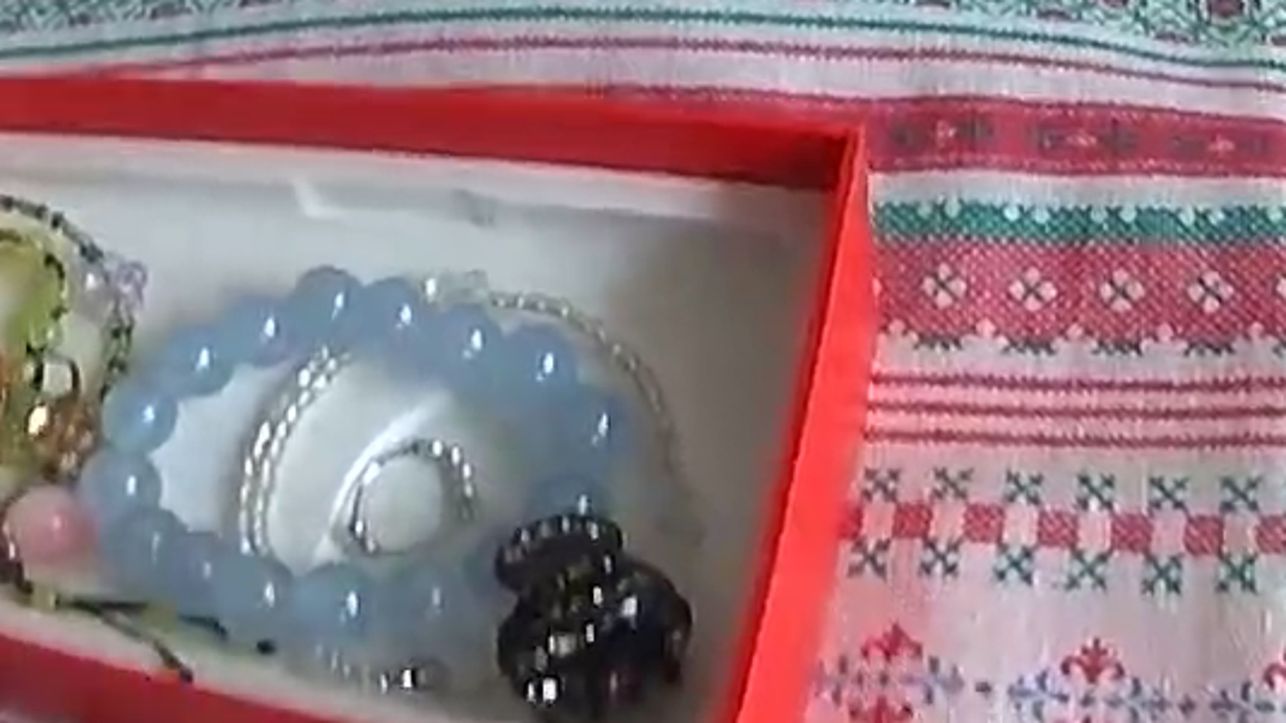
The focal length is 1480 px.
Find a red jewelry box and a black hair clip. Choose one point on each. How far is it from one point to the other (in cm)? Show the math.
Red jewelry box: at (777, 616), depth ≈ 16.8 cm
Black hair clip: at (585, 604), depth ≈ 17.4 cm
Gap across the image ≈ 2.2 cm
Depth gap = 17.4 − 16.8 = 0.6 cm
Total distance = √(gap across the image² + depth gap²) = √(2.2² + 0.6²) = 2.3 cm
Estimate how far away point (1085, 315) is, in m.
0.223
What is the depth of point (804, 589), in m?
0.185
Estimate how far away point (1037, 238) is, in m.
0.230
